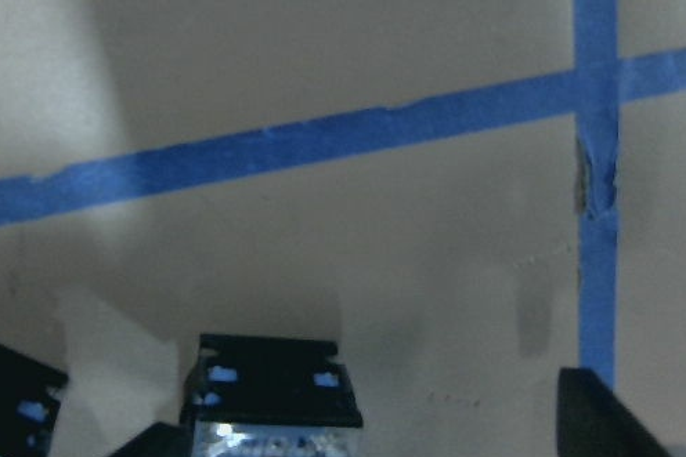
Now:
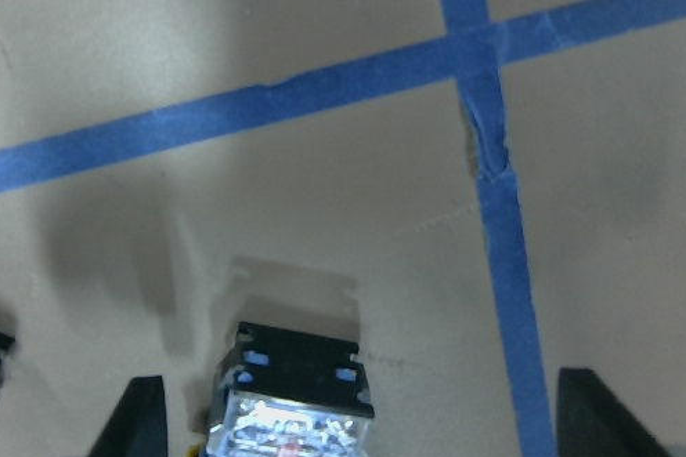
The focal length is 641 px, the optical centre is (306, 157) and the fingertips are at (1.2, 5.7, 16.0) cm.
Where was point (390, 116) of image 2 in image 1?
[507, 148]
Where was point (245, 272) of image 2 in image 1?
[339, 303]
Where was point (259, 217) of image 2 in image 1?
[359, 246]
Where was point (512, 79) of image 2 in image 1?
[629, 117]
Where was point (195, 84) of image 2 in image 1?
[314, 103]
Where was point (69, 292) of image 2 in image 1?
[141, 320]
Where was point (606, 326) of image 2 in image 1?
[677, 367]
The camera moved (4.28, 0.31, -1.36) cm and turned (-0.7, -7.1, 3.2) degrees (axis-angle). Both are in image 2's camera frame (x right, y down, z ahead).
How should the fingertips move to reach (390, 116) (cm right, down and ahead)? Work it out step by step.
In image 1: (507, 148)
Lens distortion: small
With the camera's turn undone = (507, 148) rotated by (0.7, 7.1, -3.2) degrees = (597, 125)
Parallax in x = 597 - 390 = 207 px
Pixels from centre = 597 - 306 = 291 px
Depth = (focal length × move right - pixels from centre × move ahead) / parallax = (641 × 4.28 - 291 × (-1.36)) / 207 = (2743.48 - (-395.76)) / 207 = 3139.24 / 207 = 15.2 cm
Right of the camera = (x - centre x) × depth / focal length = (390 - 306) × 15.2 / 641 = 2.0 cm
Down from the camera = (y - centre y) × depth / focal length = (116 - 157) × 15.2 / 641 = -1.0 cm
From the fingertips = (right, down, depth) - fingertips = (2.0, -1.0, 15.2) - (1.2, 5.7, 16.0) = (0.8, -6.7, -0.8) cm
Between the fingers? no
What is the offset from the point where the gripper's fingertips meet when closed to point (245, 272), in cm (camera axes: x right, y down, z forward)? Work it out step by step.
In image 1: (339, 303)
Lens distortion: small
With the camera's turn undone = (339, 303) rotated by (0.7, 7.1, -3.2) degrees = (427, 293)
Parallax in x = 427 - 245 = 182 px
Pixels from centre = 427 - 306 = 121 px
Depth = (focal length × move right - pixels from centre × move ahead) / parallax = (641 × 4.28 - 121 × (-1.36)) / 182 = (2743.48 - (-164.56)) / 182 = 2908.04 / 182 = 16.0 cm
Right of the camera = (x - centre x) × depth / focal length = (245 - 306) × 16.0 / 641 = -1.5 cm
Down from the camera = (y - centre y) × depth / focal length = (272 - 157) × 16.0 / 641 = 2.9 cm
From the fingertips = (right, down, depth) - fingertips = (-1.5, 2.9, 16.0) - (1.2, 5.7, 16.0) = (-2.7, -2.8, 0.0) cm
Between the fingers? no
